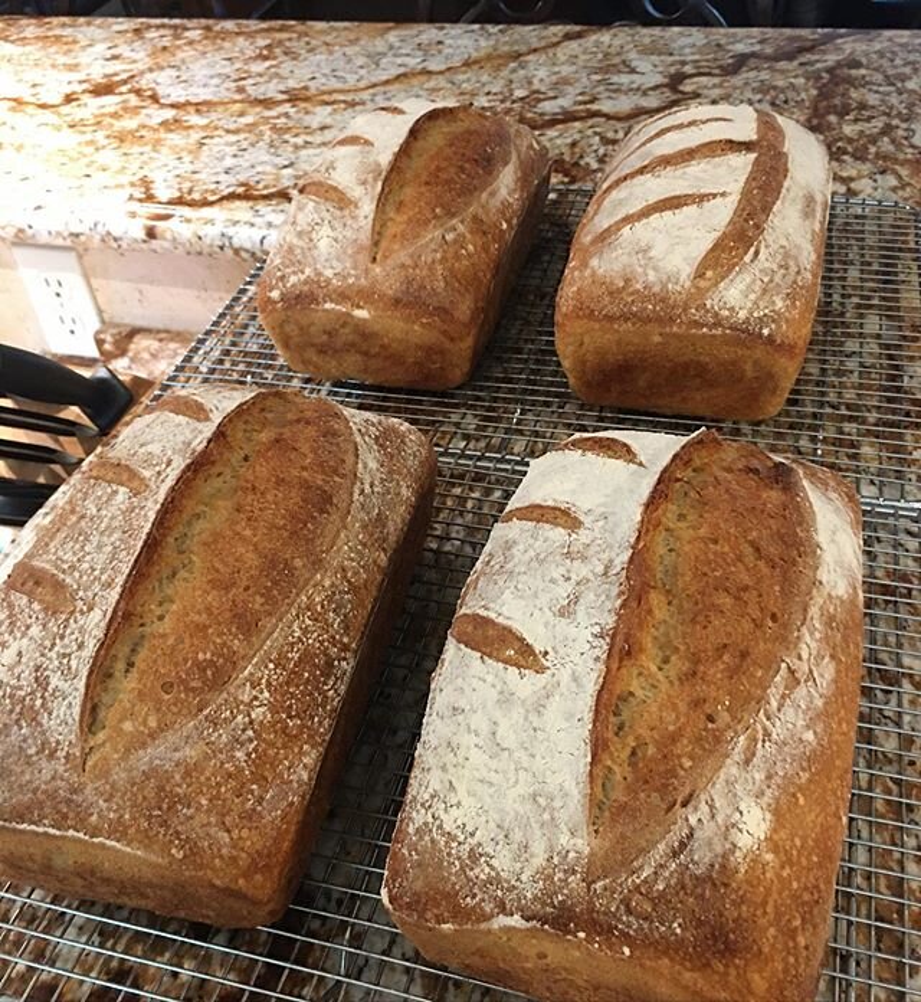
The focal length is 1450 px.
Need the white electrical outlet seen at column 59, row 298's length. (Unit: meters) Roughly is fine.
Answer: 0.11m, roughly.
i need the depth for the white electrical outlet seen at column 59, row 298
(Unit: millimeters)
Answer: 1207mm, roughly.
